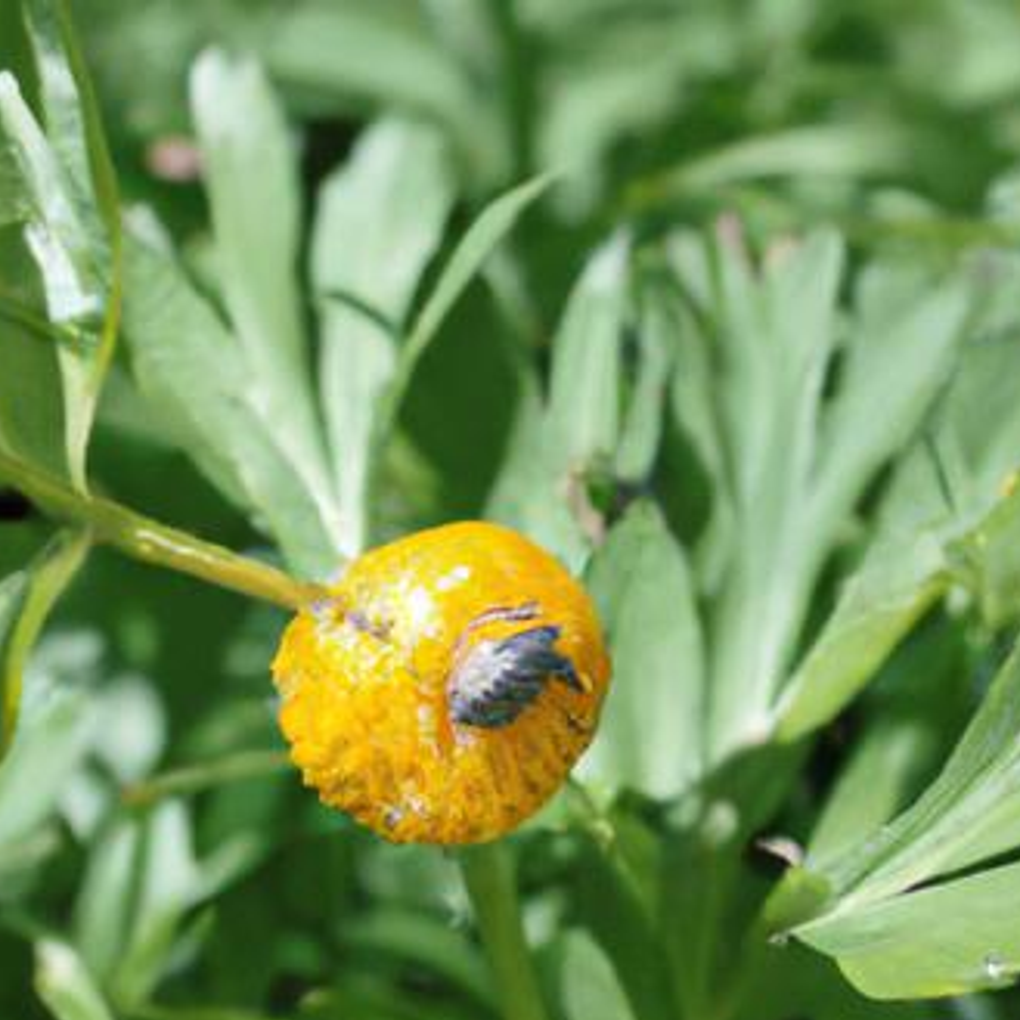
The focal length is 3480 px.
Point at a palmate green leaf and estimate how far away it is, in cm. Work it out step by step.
Location: (792, 438)
Edges: (723, 754), (835, 240)
Apparent span = √((835 - 723)² + (754 - 240)²) = 526 px
Actual span ≈ 4.5 cm
Distance = focal length × actual span / apparent span = 3480 × 4.5 / 526 = 29.8 cm
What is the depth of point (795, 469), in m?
0.294
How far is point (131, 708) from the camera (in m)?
0.348
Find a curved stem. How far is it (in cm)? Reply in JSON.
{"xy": [137, 528], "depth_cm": 24.2}
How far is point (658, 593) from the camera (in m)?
0.277
